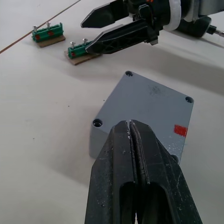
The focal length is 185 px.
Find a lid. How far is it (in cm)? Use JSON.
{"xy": [148, 105], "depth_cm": 15.8}
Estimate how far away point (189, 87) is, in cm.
27.1
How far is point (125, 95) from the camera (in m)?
0.159
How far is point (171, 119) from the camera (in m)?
0.157
